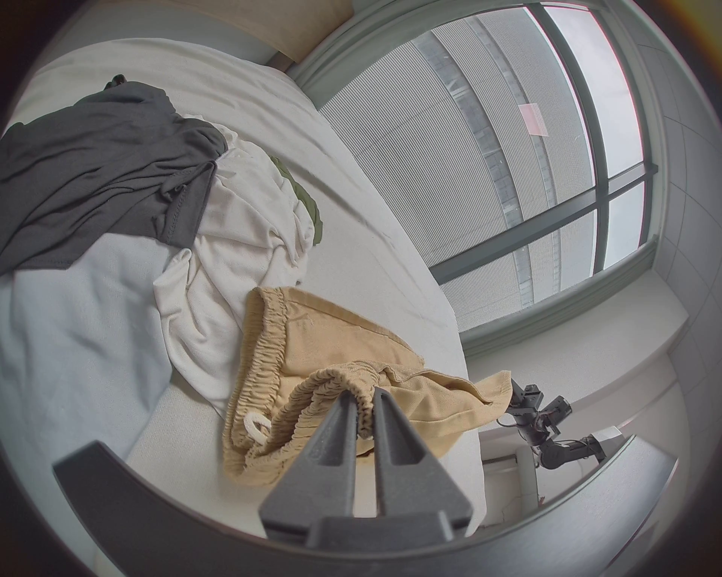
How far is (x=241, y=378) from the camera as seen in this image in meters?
0.13

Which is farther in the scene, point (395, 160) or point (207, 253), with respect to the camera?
point (395, 160)

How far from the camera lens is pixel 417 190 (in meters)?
1.09

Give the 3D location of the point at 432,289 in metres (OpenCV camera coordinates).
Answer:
(0.405, 0.007, 1.053)

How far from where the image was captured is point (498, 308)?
1540 mm

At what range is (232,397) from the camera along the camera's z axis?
0.12 meters

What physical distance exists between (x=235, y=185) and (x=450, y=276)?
4.685 feet

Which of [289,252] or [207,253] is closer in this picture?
[207,253]

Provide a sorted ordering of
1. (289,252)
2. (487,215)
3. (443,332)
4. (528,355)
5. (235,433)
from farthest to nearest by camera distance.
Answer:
(528,355) → (487,215) → (443,332) → (289,252) → (235,433)

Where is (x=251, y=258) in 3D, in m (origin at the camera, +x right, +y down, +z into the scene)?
(-0.099, -0.027, 0.162)

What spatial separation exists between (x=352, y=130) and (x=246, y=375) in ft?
3.94

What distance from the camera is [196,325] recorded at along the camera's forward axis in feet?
0.38

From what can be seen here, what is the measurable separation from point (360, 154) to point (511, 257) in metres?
1.26

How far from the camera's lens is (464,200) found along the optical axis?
1.09m

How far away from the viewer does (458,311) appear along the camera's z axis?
5.240 feet

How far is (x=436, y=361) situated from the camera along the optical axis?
0.60 meters

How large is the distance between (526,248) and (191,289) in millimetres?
1734

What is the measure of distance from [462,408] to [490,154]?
1.38m

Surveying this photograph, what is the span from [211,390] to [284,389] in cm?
5.9

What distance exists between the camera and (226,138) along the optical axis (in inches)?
6.78

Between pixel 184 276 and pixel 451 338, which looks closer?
pixel 184 276

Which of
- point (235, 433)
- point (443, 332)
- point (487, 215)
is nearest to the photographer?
point (235, 433)

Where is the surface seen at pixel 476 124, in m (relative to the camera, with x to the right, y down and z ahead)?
(0.655, -0.931, 0.790)
